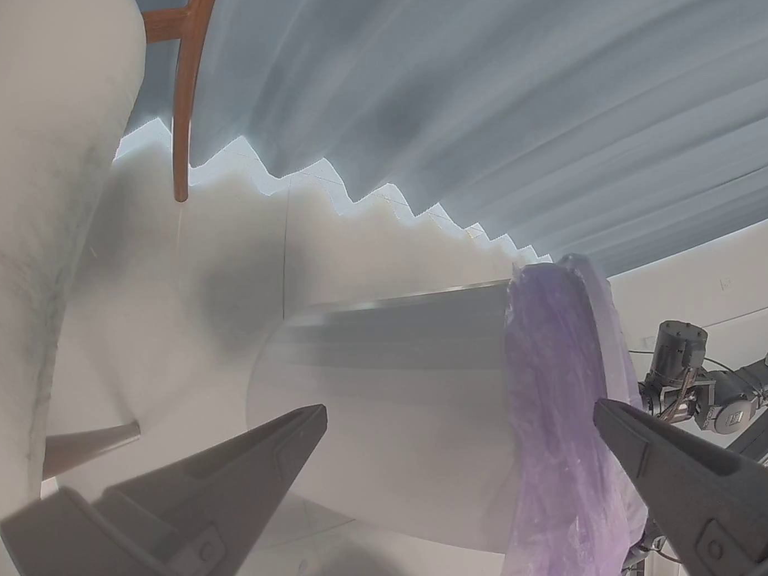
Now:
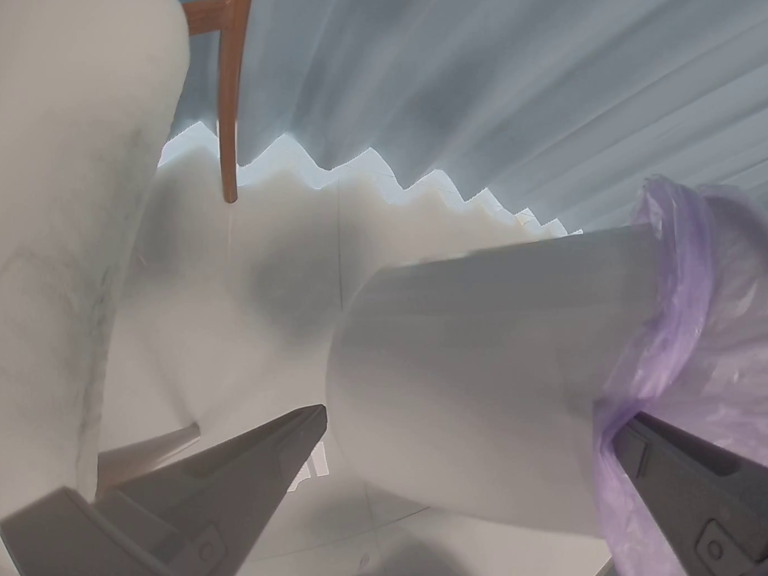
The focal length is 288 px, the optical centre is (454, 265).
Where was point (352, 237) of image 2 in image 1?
[299, 244]
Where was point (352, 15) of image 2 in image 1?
[311, 29]
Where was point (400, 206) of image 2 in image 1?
[350, 217]
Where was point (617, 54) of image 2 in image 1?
[568, 83]
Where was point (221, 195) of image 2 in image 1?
[171, 193]
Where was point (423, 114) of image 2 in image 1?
[376, 129]
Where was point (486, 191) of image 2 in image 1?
[438, 206]
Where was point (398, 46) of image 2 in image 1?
[350, 64]
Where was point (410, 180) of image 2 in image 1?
[361, 193]
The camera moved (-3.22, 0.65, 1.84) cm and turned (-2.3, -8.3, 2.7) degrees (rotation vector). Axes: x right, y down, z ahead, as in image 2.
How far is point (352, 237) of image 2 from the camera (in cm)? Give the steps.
In image 1: (299, 244)
Lens distortion: too large to triangulate
Depth ≈ 59.6 cm
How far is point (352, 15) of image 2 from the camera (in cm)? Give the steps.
In image 1: (311, 29)
Lens distortion: too large to triangulate
Depth ≈ 31.4 cm
